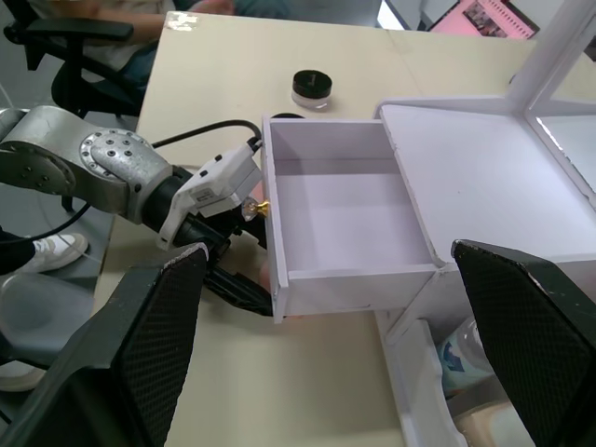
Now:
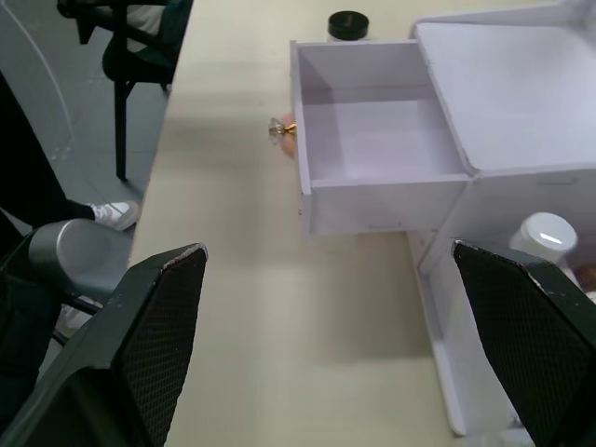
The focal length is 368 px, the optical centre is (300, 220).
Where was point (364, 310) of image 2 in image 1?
[333, 382]
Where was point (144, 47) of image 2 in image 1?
[101, 79]
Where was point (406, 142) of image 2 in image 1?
[373, 218]
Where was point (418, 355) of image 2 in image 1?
[386, 428]
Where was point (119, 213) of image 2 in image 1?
[65, 244]
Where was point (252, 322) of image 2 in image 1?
[220, 400]
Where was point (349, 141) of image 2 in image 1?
[319, 216]
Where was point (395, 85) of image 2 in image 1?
[361, 158]
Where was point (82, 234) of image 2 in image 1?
[27, 289]
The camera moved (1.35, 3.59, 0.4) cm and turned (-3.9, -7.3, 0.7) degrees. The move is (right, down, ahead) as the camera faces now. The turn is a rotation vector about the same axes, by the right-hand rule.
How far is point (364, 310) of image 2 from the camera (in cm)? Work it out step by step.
In image 1: (333, 382)
Lens distortion: small
Corrected for the turn = (333, 382) rotated by (3.9, 7.3, -0.7) degrees = (381, 355)
Disparity in y = 355 − 310 = 45 px
Pixels from centre = 355 − 220 = 135 px
Depth = (focal length × move down − pixels from centre × move ahead) ÷ disparity = (368 × 3.59 − 135 × 0.4) ÷ 45 = (1321.12 − 54) ÷ 45 = 1267.12 ÷ 45 = 28.2 cm
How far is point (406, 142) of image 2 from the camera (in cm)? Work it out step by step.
In image 1: (373, 218)
Lens distortion: small
Corrected for the turn = (373, 218) rotated by (3.9, 7.3, -0.7) degrees = (423, 191)
Disparity in y = 191 − 142 = 49 px
Pixels from centre = 191 − 220 = -29 px
Depth = (focal length × move down − pixels from centre × move ahead) ÷ disparity = (368 × 3.59 − (-29) × 0.4) ÷ 49 = (1321.12 − (-11.6)) ÷ 49 = 1332.72 ÷ 49 = 27.2 cm
